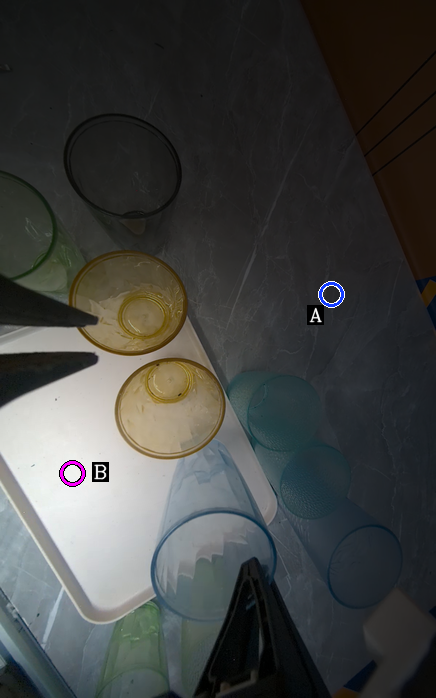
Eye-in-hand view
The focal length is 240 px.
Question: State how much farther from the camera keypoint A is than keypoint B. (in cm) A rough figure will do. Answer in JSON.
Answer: {"estimate_cm": 8}

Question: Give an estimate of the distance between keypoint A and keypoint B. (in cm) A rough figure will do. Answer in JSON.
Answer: {"estimate_cm": 43}

